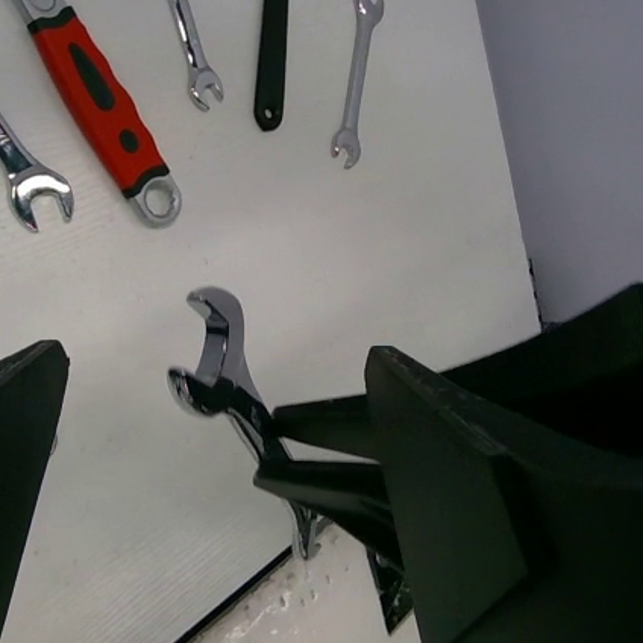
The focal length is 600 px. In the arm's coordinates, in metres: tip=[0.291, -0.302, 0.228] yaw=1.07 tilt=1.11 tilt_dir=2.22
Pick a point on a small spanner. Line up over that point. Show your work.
Small spanner: at (358, 75)
Where the gripper would land: (211, 355)
Gap right in the image ≈ 0.275 m
Gap up in the image ≈ 0.214 m
Image right, in the arm's axes = (cos(yaw), sin(yaw)) = (cos(1.07), sin(1.07)) = (0.480, 0.877)
Image up, in the arm's axes = (-sin(yaw), cos(yaw)) = (-0.877, 0.480)
Move = gap right × image right + gap up × image up = 0.275 × (0.480, 0.877) + 0.214 × (-0.877, 0.480) = (-0.056, 0.344) m
Goal = tip + move = (0.291, -0.302) + (-0.056, 0.344) = (0.235, 0.042) m
Length of the move = √((-0.056)² + 0.344²) = 0.349 m
Lined up before moving (within 0.02 m)? 0.349 ≥ 0.02, so no
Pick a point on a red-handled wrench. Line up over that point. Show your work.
Red-handled wrench: at (96, 91)
Where the gripper would land: (211, 355)
Gap right in the image ≈ 0.049 m, ignoring height (the point only appears left of the landing spot because of the viewpoint)
Gap up in the image ≈ 0.140 m
Image right, in the arm's axes = (cos(yaw), sin(yaw)) = (cos(1.07), sin(1.07)) = (0.480, 0.877)
Image up, in the arm's axes = (-sin(yaw), cos(yaw)) = (-0.877, 0.480)
Move = gap right × image right + gap up × image up = 0.049 × (0.480, 0.877) + 0.140 × (-0.877, 0.480) = (-0.099, 0.110) m
Goal = tip + move = (0.291, -0.302) + (-0.099, 0.110) = (0.192, -0.192) m
Length of the move = √((-0.099)² + 0.110²) = 0.148 m
Lined up before moving (within 0.02 m)? 0.148 ≥ 0.02, so no
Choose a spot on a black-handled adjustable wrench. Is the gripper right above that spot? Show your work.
Black-handled adjustable wrench: at (276, 29)
Where the gripper would land: (211, 355)
Gap right in the image ≈ 0.186 m
Gap up in the image ≈ 0.223 m
Image right, in the arm's axes = (cos(yaw), sin(yaw)) = (cos(1.07), sin(1.07)) = (0.480, 0.877)
Image up, in the arm's axes = (-sin(yaw), cos(yaw)) = (-0.877, 0.480)
Move = gap right × image right + gap up × image up = 0.186 × (0.480, 0.877) + 0.223 × (-0.877, 0.480) = (-0.106, 0.270) m
Goal = tip + move = (0.291, -0.302) + (-0.106, 0.270) = (0.185, -0.032) m
Length of the move = √((-0.106)² + 0.270²) = 0.290 m
Lined up (within 0.02 m)? 0.290 ≥ 0.02, so no
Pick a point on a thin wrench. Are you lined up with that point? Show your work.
Thin wrench: at (181, 15)
Where the gripper would land: (211, 355)
Gap right in the image ≈ 0.109 m, ignoring height (the point only appears left of the landing spot because of the viewpoint)
Gap up in the image ≈ 0.208 m
Image right, in the arm's axes = (cos(yaw), sin(yaw)) = (cos(1.07), sin(1.07)) = (0.480, 0.877)
Image up, in the arm's axes = (-sin(yaw), cos(yaw)) = (-0.877, 0.480)
Move = gap right × image right + gap up × image up = 0.109 × (0.480, 0.877) + 0.208 × (-0.877, 0.480) = (-0.130, 0.195) m
Goal = tip + move = (0.291, -0.302) + (-0.130, 0.195) = (0.161, -0.107) m
Length of the move = √((-0.130)² + 0.195²) = 0.234 m
Lined up (within 0.02 m)? 0.234 ≥ 0.02, so no
